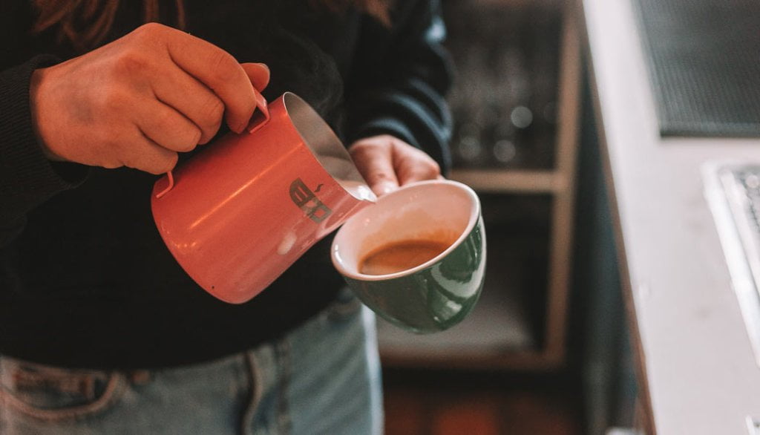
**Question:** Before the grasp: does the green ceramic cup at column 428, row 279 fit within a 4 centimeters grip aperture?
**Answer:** No.

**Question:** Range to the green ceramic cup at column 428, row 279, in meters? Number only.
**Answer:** 0.628

